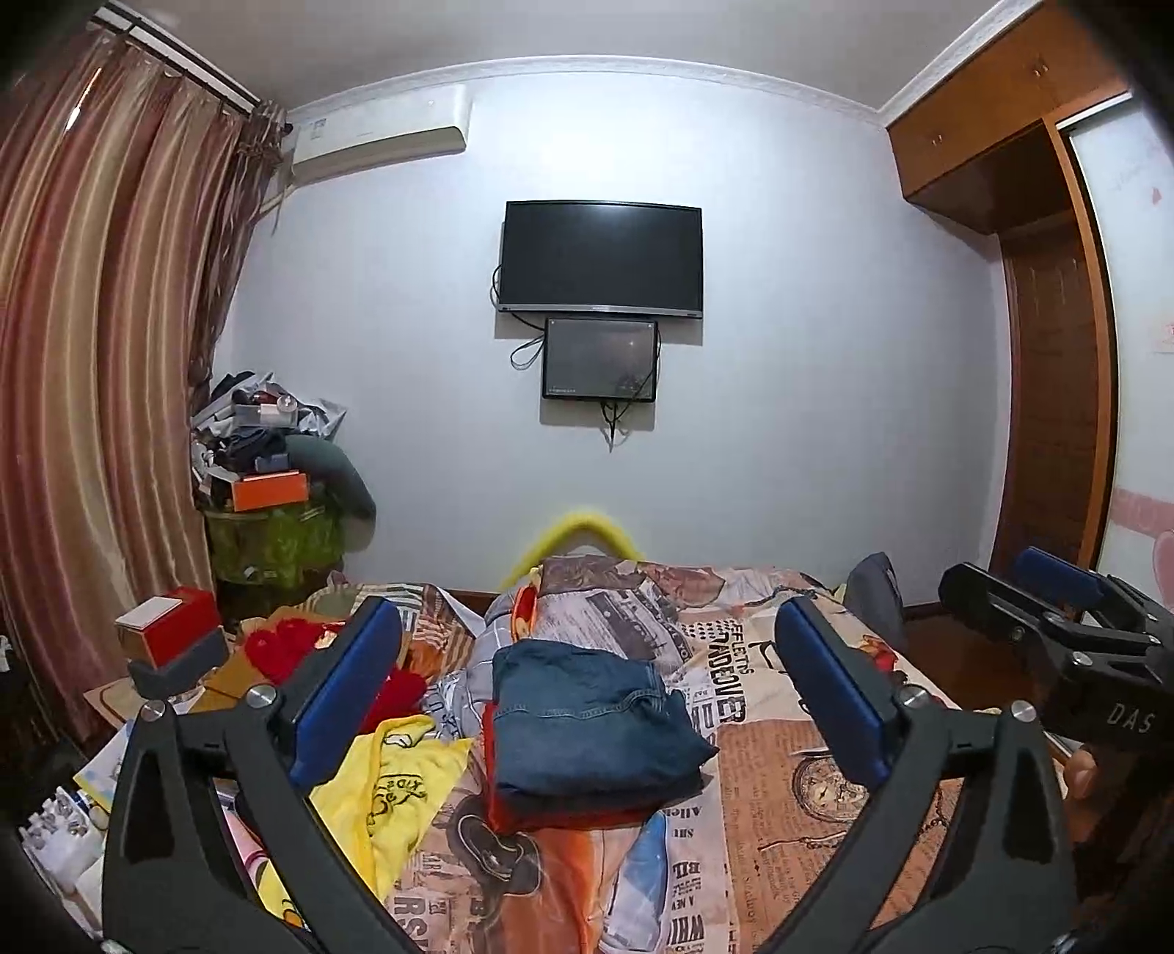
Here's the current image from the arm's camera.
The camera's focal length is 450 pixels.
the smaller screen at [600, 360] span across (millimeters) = 407
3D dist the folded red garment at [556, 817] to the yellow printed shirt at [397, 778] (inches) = 7.3
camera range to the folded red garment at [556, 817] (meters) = 0.388
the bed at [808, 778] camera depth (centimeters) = 39.3
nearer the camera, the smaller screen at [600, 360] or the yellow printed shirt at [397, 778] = yellow printed shirt
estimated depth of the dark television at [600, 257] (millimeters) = 1497
